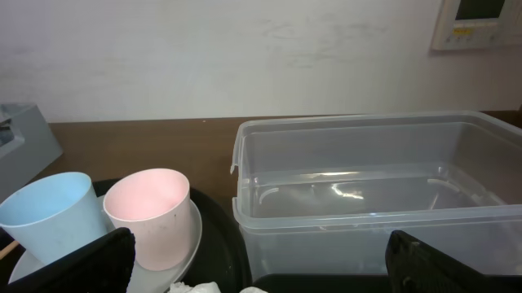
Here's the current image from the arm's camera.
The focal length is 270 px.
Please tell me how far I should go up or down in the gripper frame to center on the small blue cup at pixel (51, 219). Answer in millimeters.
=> 84 mm down
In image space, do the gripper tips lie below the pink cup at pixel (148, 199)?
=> yes
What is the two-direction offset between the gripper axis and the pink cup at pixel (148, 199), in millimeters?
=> 120 mm left and 100 mm down
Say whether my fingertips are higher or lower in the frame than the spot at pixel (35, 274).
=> higher
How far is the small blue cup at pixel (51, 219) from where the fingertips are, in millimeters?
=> 229 mm
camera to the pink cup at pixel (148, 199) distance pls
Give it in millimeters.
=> 285 mm
